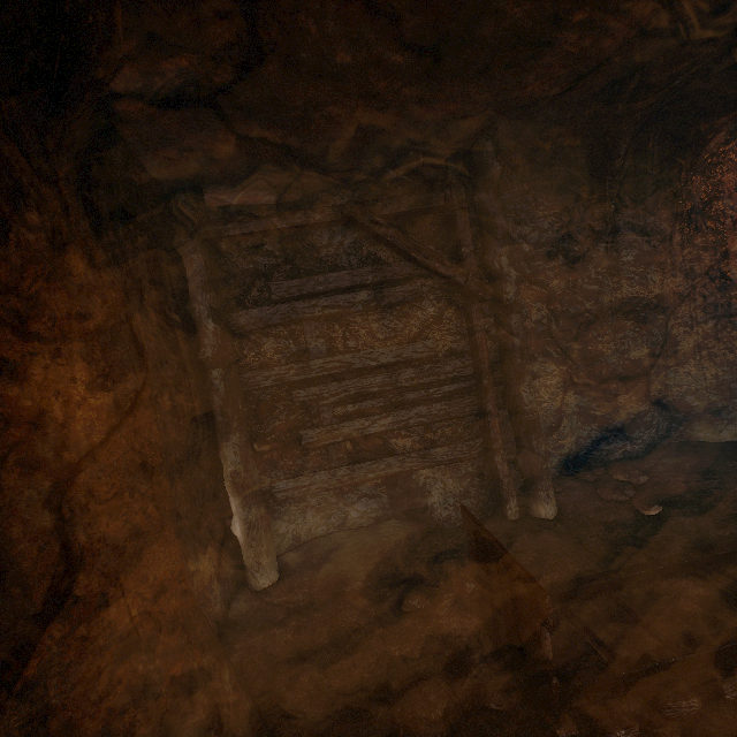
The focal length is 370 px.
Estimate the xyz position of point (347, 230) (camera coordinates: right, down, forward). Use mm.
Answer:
(-289, -1866, 4996)

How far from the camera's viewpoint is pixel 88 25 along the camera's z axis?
1672mm

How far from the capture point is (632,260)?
5.12 metres

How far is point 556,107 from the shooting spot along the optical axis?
4.00m

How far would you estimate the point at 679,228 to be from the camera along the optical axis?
534cm

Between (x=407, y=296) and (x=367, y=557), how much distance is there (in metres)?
3.11

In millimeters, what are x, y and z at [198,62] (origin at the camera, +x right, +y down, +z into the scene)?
(-1191, -2144, 2584)

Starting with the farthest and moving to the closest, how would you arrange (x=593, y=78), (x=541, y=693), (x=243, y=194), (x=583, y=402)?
(x=583, y=402) > (x=243, y=194) > (x=593, y=78) > (x=541, y=693)

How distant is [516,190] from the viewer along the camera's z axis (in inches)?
194

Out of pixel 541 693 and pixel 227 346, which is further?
pixel 227 346

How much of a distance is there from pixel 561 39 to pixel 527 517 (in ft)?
15.4

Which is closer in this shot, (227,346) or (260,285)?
(227,346)

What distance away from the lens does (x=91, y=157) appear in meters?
2.72

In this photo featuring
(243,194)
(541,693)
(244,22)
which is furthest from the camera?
(243,194)

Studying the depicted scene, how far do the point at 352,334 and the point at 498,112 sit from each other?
2.87 m

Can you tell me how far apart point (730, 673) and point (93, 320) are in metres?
4.07

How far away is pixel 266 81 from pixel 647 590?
485 centimetres

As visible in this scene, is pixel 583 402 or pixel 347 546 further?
pixel 583 402

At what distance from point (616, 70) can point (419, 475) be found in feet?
15.4

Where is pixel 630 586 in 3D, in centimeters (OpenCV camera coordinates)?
(201, 167, 282)

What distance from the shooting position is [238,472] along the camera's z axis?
403cm

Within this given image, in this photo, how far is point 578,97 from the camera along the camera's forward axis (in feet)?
12.7

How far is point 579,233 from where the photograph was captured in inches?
192
